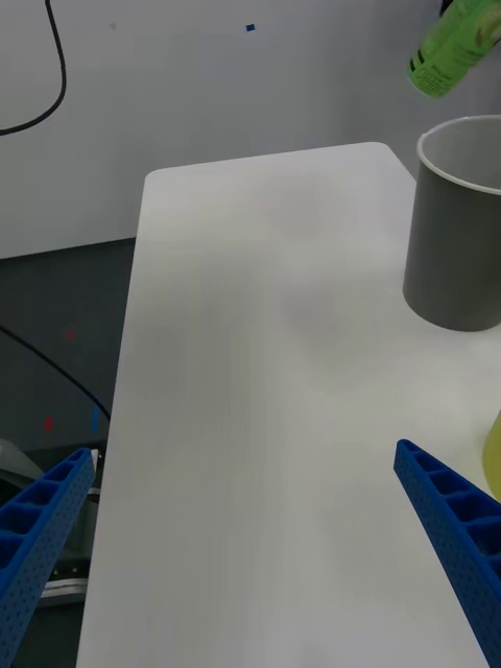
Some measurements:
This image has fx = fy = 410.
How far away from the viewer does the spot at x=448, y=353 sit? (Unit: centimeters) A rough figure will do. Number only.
54
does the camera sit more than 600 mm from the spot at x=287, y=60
yes
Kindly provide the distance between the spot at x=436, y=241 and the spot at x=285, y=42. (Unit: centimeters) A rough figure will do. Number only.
143
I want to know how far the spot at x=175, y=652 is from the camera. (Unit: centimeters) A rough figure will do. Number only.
34
